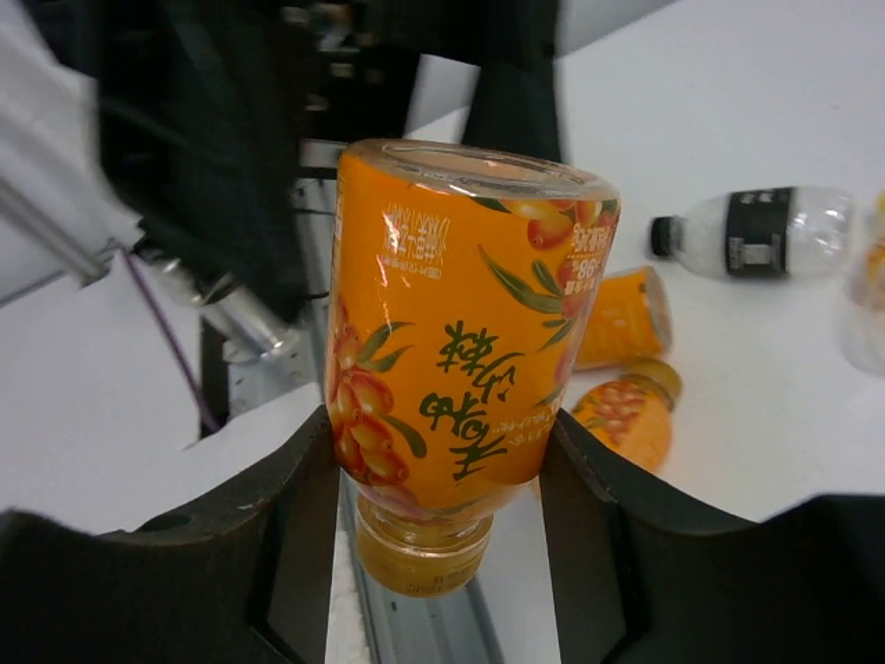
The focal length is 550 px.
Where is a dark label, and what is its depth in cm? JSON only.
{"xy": [757, 220], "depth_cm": 38.2}
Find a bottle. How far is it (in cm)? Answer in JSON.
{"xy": [784, 231], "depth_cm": 37.2}
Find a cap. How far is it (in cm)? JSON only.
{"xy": [658, 235], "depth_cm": 44.0}
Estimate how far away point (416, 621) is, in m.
0.344
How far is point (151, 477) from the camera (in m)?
0.493
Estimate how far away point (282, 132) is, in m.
0.123
